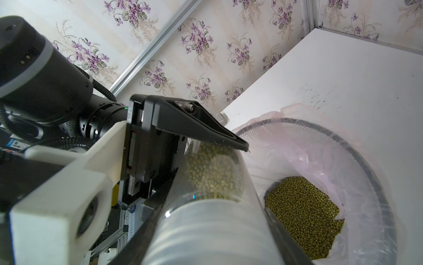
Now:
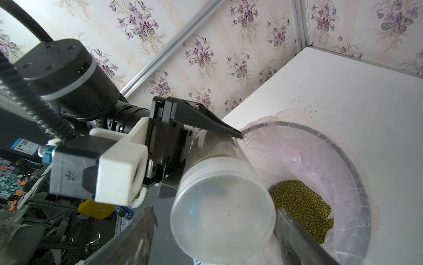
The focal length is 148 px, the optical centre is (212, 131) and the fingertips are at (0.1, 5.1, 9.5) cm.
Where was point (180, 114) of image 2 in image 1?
[164, 120]
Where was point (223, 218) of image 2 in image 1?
out of view
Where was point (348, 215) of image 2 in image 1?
[366, 234]
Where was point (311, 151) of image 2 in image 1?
[321, 152]
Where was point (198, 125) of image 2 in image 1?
[189, 135]
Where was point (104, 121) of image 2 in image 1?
[77, 124]
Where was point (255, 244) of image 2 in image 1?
out of view
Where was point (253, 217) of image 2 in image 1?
out of view
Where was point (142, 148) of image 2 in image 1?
[100, 178]
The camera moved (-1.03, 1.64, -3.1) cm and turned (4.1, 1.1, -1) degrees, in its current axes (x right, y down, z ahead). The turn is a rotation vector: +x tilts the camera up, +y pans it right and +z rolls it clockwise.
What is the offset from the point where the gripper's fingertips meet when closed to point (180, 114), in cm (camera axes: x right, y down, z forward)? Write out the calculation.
Match in image 1: (164, 120)
Lens distortion: small
Without the rotation = (164, 120) rotated by (-4.1, -1.1, 1) degrees = (161, 130)
Disparity in x = 161 − 180 = -19 px
Pixels from centre = 161 − 212 = -51 px
Depth = (focal length × move right − pixels from centre × move ahead) ÷ disparity = (148 × (-1.03) − (-51) × (-3.1)) ÷ (-19) = (-152.44 − 158.1) ÷ (-19) = -310.54 ÷ (-19) = 16.3 cm
Right of the camera = (x − centre x) × depth ÷ focal length = (180 − 212) × 16.3 ÷ 148 = -3.5 cm
Down from the camera = (y − centre y) × depth ÷ focal length = (114 − 131) × 16.3 ÷ 148 = -1.9 cm
Offset = (right, down, depth) − fingertips = (-3.5, -1.9, 16.3) − (0.1, 5.1, 9.5) = (-3.6, -7.0, 6.8) cm
Would the fingertips close on that exact spot? no
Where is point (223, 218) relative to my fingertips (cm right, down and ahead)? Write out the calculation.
Match in image 1: out of view, so can't triangulate
Depth by eye ≈ 8.9 cm
Right of the camera ≈ 0.6 cm
Down from the camera ≈ 4.9 cm
Offset = (right, down, depth) − fingertips = (0.6, 4.9, 8.9) − (0.1, 5.1, 9.5) = (0.5, -0.2, -0.6) cm
Would the fingertips close on that exact spot? yes
